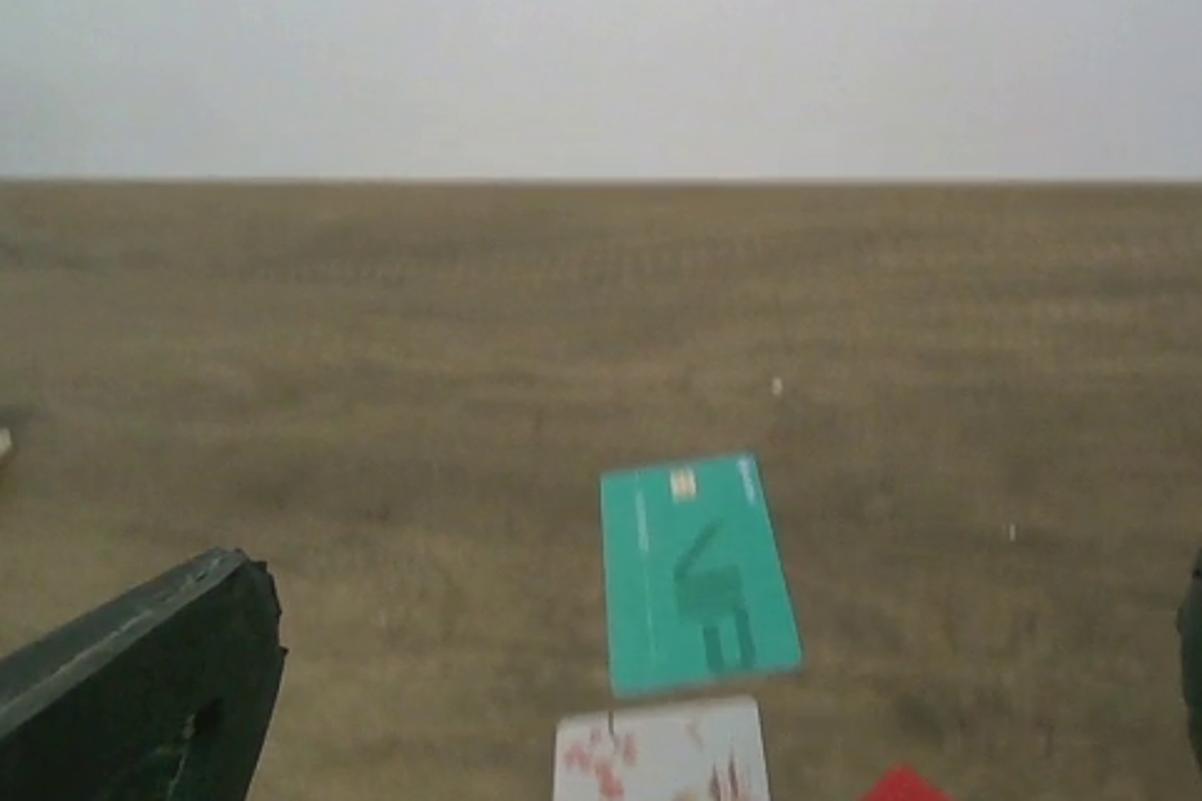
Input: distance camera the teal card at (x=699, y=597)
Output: 0.294 metres
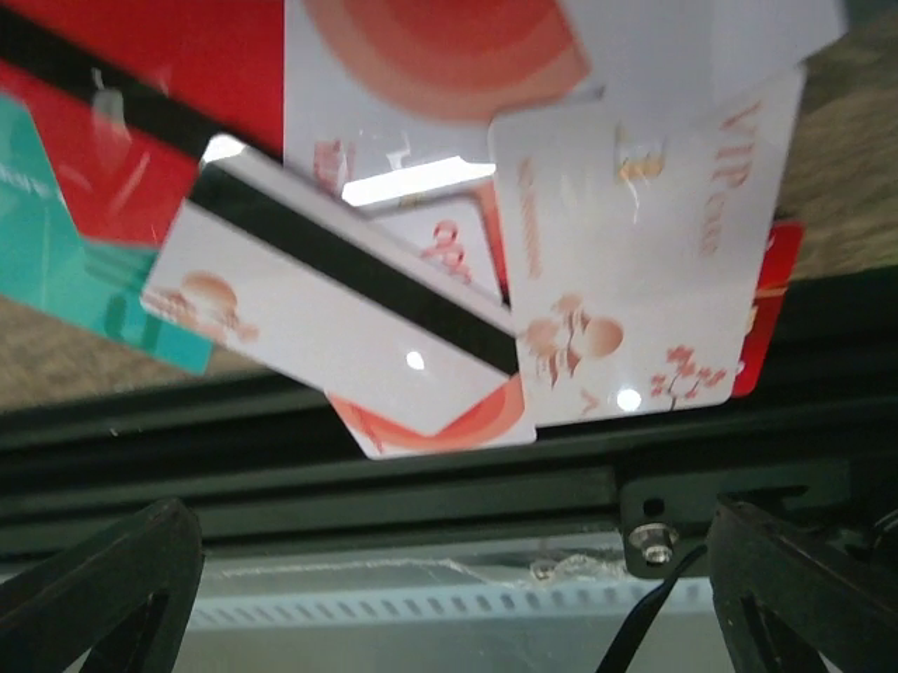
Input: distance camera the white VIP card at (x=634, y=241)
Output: 0.114 metres
